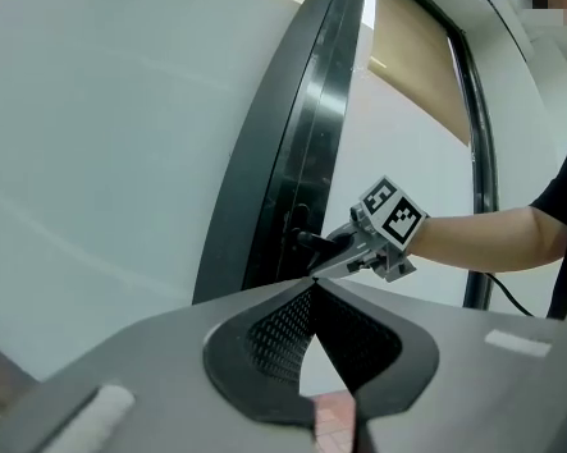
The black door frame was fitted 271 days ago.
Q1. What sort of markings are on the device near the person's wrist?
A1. Black-and-white square codes

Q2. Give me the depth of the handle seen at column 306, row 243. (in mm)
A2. 304 mm.

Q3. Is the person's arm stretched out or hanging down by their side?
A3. The person's arm is stretched out.

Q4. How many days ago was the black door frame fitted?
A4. The black door frame was fitted 271 days ago.

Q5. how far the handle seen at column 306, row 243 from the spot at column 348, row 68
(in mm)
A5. 404 mm.

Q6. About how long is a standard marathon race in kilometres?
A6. About 42 kilometres

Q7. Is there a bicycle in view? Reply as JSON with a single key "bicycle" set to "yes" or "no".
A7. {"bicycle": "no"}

